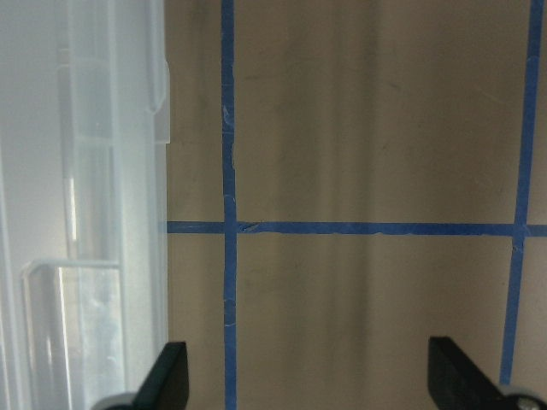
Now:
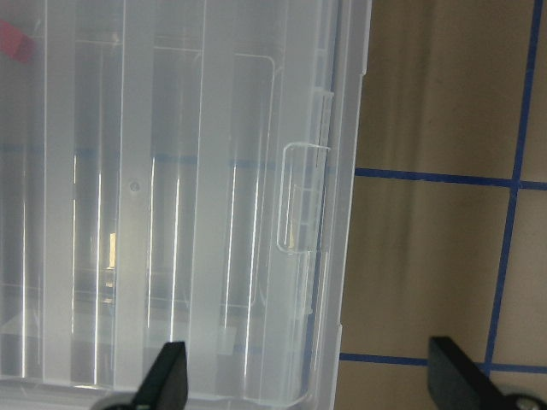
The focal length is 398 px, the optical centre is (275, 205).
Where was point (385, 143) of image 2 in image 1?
[319, 182]
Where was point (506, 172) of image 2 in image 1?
[505, 215]
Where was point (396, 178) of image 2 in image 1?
[340, 234]
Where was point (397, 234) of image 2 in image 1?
[349, 313]
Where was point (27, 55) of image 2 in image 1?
out of view
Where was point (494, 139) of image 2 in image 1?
[484, 166]
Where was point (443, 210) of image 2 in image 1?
[414, 275]
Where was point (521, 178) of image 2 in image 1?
[529, 222]
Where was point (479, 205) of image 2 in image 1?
[468, 264]
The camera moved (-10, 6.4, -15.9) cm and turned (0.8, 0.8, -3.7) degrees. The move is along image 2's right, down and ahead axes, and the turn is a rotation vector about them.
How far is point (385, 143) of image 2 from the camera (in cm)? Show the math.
Match in image 1: (319, 182)
Lens distortion: small
Corrected for the turn = (319, 182) rotated by (-0.8, -0.8, 3.7) degrees = (315, 190)
Parallax in x = 315 - 385 = -70 px
Pixels from centre = 315 - 275 = 40 px
Depth = (focal length * move right - pixels from centre * move ahead) / parallax = (398 * (-10) - 40 * (-15.9)) / (-70) = (-3980 - (-636)) / (-70) = -3344 / (-70) = 47.8 cm
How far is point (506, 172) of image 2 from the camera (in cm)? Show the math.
Match in image 1: (505, 215)
Lens distortion: small
Corrected for the turn = (505, 215) rotated by (-0.8, -0.8, 3.7) degrees = (497, 235)
Parallax in y = 235 - 172 = 63 px
Pixels from centre = 235 - 205 = 30 px
Depth = (focal length * move down - pixels from centre * move ahead) / parallax = (398 * 6.4 - 30 * (-15.9)) / 63 = (2547.2 - (-477)) / 63 = 3024.2 / 63 = 48.0 cm
